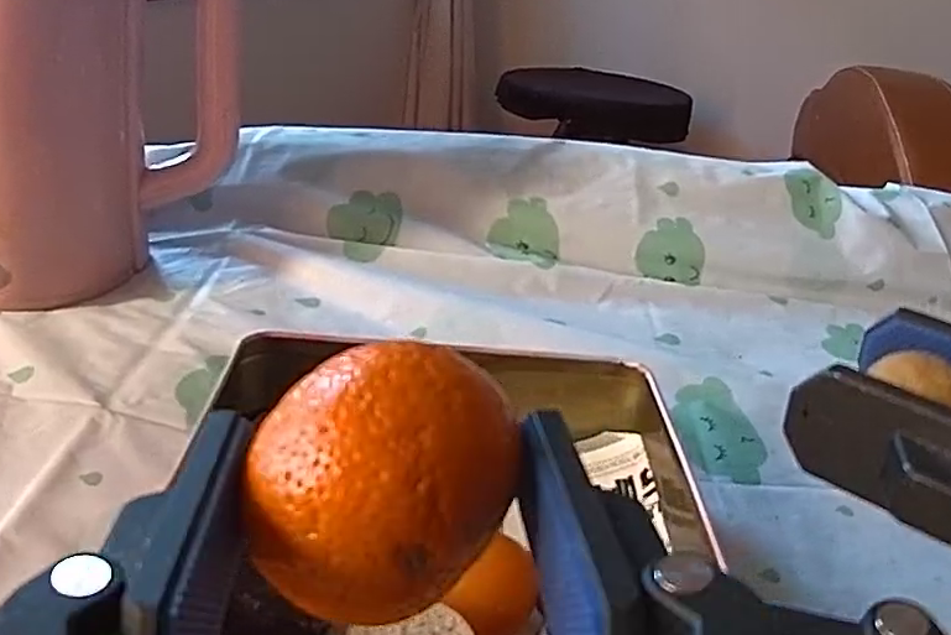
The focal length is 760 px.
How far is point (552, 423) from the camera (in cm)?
11.0
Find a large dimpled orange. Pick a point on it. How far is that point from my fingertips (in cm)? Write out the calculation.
Where the fingertips would meet: pixel (381, 436), depth: about 13.1 cm
Large dimpled orange: pixel (380, 482), depth: about 9.4 cm
Ahead = object depth - fingertip depth = 9.4 - 13.1 = -3.7 cm
Right of the fingertips: about 0.0 cm
Down from the fingertips: about -0.4 cm
Straight-line distance = sqrt(ahead^2 + right^2 + down^2) = sqrt((-3.7)^2 + 0.0^2 + (-0.4)^2) = 3.7 cm
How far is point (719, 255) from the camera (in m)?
0.438
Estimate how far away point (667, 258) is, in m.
0.441
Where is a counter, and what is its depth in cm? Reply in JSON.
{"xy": [405, 271], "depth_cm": 42.0}
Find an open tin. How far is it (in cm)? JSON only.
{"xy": [633, 389], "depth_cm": 26.1}
